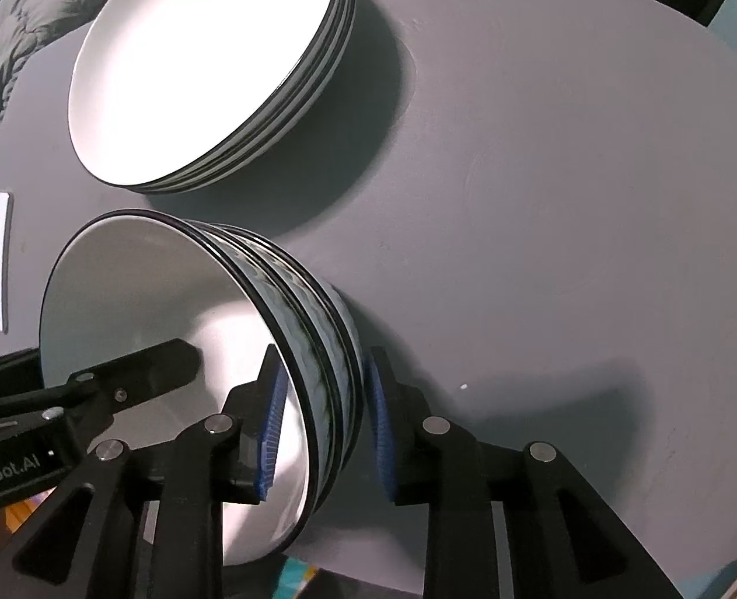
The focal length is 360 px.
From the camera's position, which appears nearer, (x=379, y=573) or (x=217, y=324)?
(x=217, y=324)

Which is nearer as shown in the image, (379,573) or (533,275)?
(533,275)

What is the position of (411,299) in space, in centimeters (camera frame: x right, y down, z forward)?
(1.8, 0.0, 15.4)

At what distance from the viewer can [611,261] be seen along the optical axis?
0.134 m

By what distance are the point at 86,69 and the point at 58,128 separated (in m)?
0.117

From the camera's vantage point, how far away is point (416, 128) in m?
0.146

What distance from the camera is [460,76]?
138mm

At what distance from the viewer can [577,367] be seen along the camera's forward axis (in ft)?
0.463

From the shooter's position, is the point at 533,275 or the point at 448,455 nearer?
the point at 448,455

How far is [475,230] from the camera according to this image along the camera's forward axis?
0.145 metres

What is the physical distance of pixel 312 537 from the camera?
0.176 metres

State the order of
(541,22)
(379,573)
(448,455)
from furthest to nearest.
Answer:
(379,573), (541,22), (448,455)

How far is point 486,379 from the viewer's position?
0.150 m

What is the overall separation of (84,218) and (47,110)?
0.154m

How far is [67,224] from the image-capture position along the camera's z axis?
19.8 centimetres

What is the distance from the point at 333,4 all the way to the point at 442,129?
71mm

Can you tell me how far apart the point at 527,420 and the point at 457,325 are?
5.7 centimetres

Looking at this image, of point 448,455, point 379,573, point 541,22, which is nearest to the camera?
point 448,455

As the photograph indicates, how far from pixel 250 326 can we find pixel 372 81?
0.412 feet

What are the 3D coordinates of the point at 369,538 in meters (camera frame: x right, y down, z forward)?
(0.005, 0.133, 0.169)

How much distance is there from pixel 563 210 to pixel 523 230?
0.022 meters

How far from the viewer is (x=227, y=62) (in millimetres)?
143

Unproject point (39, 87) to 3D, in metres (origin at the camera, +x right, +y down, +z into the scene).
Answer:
(-0.334, -0.216, 0.203)
